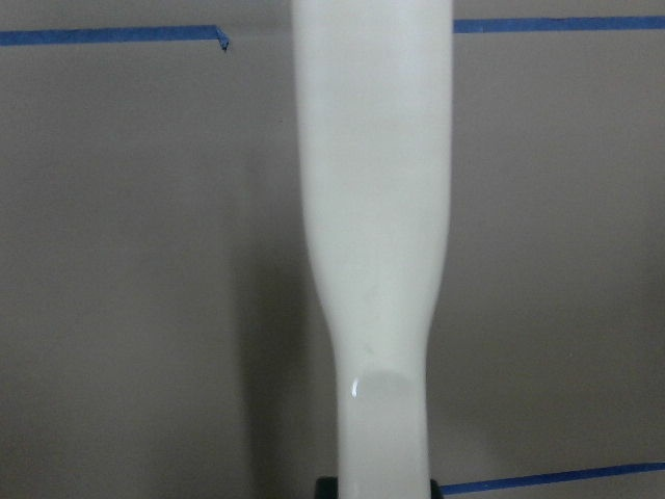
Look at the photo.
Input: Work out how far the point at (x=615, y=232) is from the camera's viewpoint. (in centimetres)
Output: around 41 cm
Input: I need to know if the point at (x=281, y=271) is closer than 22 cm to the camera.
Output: no
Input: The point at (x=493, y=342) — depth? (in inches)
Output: around 17 in
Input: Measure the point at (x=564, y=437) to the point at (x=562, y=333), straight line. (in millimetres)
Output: around 102 mm
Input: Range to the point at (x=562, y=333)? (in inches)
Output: around 17 in
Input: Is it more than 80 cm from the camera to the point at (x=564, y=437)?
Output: no
